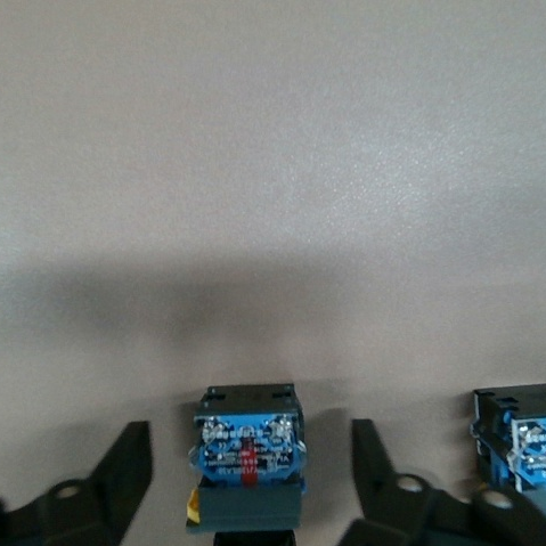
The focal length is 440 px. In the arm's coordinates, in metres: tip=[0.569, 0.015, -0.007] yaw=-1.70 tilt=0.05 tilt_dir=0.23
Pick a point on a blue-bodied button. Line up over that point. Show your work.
Blue-bodied button: pixel (249, 450)
Spot straight below the gripper: (250, 435)
Gap right in the image ≈ 0.002 m
Gap up in the image ≈ 0.009 m (measured in the arm's xy plane; from this camera angle, the point appears below the landing spot)
Image right, in the arm's axes = (cos(yaw), sin(yaw)) = (cos(-1.70), sin(-1.70)) = (-0.129, -0.992)
Image up, in the arm's axes = (-sin(yaw), cos(yaw)) = (0.992, -0.129)
Move = gap right * image right + gap up * image up = 0.002 * (-0.129, -0.992) + 0.009 * (0.992, -0.129) = (0.009, -0.003) m
Goal = tip + move = (0.569, 0.015) + (0.009, -0.003) = (0.578, 0.012) m
Distance to move = sqrt(0.009^2 + (-0.003)^2) = 0.009 m
Already lined up (within 0.02 m)? 0.009 < 0.02, so yes
